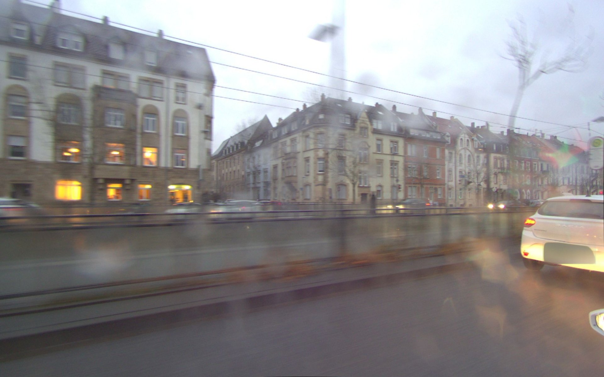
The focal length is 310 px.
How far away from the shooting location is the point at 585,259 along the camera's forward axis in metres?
4.75

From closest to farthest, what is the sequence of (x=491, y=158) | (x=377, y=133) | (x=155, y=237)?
1. (x=155, y=237)
2. (x=377, y=133)
3. (x=491, y=158)

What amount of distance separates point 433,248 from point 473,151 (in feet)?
215

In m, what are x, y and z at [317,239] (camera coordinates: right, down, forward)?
(0.23, 0.82, 5.42)

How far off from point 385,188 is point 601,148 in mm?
37681

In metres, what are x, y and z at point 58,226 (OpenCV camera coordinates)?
(-9.72, 1.37, 12.23)

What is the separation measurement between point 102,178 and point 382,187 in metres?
38.1

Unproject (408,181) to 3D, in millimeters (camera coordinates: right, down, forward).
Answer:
(17968, -1620, 53222)

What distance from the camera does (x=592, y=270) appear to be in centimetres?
467

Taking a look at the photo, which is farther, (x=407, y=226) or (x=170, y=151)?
(x=170, y=151)

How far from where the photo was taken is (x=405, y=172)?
52.7 metres

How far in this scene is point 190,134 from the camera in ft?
116

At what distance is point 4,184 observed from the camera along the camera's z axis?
27.3 m

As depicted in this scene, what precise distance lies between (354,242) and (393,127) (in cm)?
4963

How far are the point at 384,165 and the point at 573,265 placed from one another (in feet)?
154

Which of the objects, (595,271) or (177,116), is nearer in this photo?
(595,271)

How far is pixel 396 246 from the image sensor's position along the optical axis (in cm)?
606

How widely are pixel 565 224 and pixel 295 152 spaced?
44.9 metres

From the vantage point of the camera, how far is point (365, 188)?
48.0 meters

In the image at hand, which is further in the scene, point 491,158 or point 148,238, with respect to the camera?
point 491,158

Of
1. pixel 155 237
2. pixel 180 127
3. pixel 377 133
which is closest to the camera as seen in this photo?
pixel 155 237

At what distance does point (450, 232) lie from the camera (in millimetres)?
7135

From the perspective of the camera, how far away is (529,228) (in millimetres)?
5392
